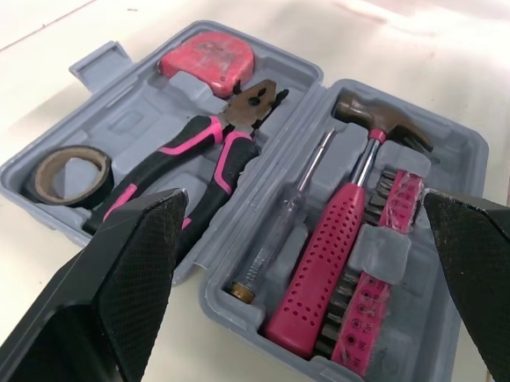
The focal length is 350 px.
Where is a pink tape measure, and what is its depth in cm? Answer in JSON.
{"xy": [207, 54], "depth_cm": 26.0}
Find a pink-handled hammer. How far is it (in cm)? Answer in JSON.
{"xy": [346, 227], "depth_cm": 19.4}
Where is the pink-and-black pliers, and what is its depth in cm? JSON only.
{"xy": [212, 143], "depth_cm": 22.2}
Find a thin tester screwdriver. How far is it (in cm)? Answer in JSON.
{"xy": [287, 217], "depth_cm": 19.7}
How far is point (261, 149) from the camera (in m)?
0.224
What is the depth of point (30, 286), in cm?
16.4
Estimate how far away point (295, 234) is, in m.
0.195
